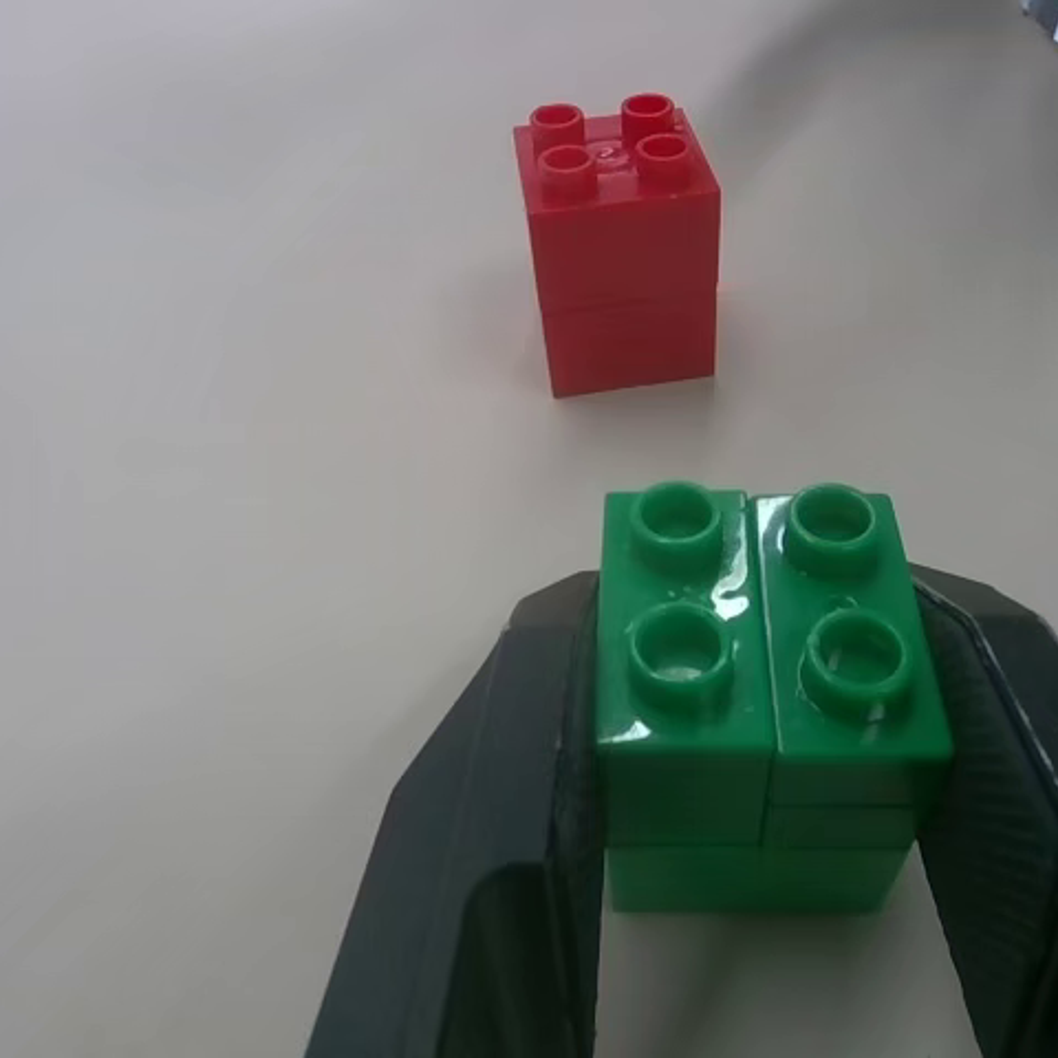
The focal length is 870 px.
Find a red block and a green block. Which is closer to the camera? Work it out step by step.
Red block: at (620, 241), depth ≈ 14.8 cm
Green block: at (754, 662), depth ≈ 7.9 cm
Depths: 7.9 < 14.8
Answer: green block
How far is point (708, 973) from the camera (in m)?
0.090
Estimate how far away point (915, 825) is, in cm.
8.1
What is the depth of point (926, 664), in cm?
7.9
